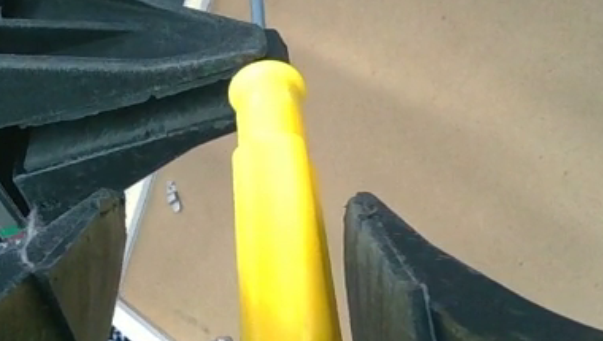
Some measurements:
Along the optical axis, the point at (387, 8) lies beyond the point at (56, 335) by 288 millimeters.
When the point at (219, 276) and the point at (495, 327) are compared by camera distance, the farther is the point at (219, 276).
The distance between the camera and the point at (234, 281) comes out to 441 millimeters.
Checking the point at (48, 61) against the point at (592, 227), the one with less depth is the point at (48, 61).
